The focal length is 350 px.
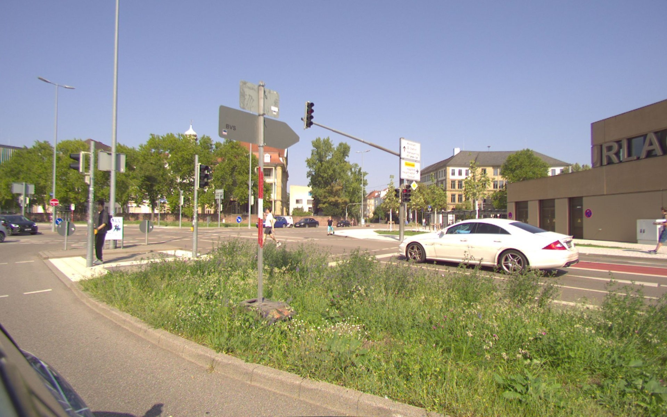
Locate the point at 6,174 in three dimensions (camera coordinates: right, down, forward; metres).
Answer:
(-69.97, -6.87, 75.21)

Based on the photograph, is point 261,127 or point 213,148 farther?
point 213,148

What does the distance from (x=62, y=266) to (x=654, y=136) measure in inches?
1078

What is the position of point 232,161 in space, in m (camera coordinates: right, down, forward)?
(-19.72, -9.09, 71.31)

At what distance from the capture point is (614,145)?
21026mm

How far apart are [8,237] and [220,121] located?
22982 millimetres

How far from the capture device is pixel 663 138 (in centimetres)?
1852

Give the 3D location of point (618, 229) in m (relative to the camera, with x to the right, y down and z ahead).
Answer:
(17.36, 1.28, 20.75)

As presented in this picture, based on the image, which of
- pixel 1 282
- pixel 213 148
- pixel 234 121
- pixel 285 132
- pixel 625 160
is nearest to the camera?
pixel 234 121

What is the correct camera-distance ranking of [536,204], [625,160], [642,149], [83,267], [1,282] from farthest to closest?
[536,204], [642,149], [625,160], [83,267], [1,282]

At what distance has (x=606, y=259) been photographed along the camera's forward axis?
12.2 m

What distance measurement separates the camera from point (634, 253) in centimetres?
1333

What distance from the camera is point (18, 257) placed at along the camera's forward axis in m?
12.6

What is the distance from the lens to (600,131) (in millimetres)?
22060

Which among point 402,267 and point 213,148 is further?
point 213,148

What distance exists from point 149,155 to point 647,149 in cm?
7605

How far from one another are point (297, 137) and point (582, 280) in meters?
7.53

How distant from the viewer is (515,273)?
28.4 feet

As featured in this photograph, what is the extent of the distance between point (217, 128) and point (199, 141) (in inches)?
3074

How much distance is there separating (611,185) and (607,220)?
2127mm

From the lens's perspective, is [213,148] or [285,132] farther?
[213,148]

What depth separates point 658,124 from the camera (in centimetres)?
1854

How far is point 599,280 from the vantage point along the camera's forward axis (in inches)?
307
